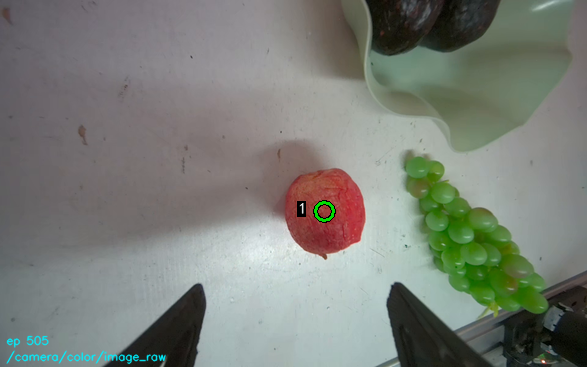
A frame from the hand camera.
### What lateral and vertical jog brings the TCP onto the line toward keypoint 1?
0.019 m to the right / 0.018 m up

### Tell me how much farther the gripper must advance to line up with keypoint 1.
Roughly 0.039 m

